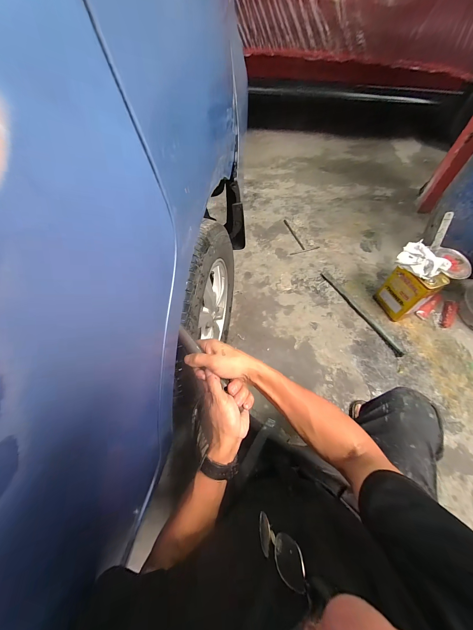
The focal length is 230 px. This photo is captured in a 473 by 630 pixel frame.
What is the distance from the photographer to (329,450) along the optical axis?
37.8cm

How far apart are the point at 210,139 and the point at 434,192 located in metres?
1.66

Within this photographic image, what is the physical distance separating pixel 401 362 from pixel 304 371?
0.44m

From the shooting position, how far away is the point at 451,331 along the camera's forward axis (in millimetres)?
1140

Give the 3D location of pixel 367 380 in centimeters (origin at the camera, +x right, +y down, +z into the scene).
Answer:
(56.5, 28.2, 100.8)

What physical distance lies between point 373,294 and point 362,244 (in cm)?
41.8

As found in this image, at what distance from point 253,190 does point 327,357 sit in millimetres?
1470

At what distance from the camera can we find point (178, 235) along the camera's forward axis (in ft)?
1.08

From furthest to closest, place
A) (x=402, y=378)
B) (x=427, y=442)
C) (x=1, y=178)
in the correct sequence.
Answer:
1. (x=402, y=378)
2. (x=427, y=442)
3. (x=1, y=178)

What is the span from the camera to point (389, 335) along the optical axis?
1129 mm

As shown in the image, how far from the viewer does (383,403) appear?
50.7 cm

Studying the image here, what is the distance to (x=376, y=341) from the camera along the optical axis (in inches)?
43.82

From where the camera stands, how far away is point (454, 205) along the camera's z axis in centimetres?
110.8

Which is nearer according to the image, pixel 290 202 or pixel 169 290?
pixel 169 290

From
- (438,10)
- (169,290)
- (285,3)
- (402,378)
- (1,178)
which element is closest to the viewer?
(1,178)

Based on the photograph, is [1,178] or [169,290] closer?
[1,178]

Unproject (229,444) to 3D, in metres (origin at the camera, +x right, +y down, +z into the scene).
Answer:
(-0.011, 0.205, 0.368)

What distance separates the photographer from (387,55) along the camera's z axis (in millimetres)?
1563

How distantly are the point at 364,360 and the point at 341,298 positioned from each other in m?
0.36

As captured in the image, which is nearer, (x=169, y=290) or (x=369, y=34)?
(x=169, y=290)

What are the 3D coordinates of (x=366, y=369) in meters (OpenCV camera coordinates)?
(0.579, 0.242, 1.038)

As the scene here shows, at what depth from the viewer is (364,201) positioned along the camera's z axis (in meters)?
1.73

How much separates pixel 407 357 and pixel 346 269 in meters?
0.61
